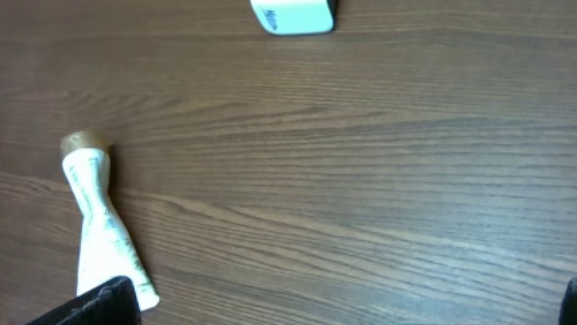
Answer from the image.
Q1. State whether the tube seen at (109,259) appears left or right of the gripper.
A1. left

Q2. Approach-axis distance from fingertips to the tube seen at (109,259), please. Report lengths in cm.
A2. 27.5 cm

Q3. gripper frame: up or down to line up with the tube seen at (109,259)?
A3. down

